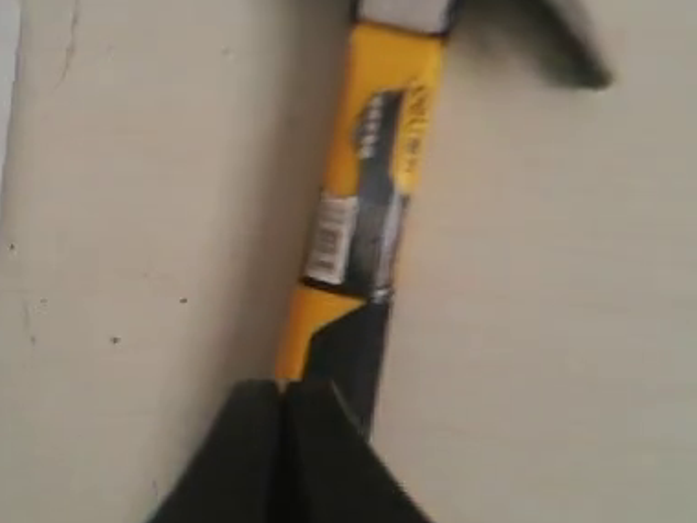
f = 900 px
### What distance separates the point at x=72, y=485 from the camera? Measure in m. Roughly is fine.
0.26 m

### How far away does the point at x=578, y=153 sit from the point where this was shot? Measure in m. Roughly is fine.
0.25 m

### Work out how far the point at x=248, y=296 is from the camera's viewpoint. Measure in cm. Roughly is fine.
26 cm

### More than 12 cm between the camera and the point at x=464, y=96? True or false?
True

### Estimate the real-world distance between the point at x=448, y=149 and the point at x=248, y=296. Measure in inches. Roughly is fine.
3 in

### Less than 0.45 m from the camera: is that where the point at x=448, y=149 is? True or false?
True

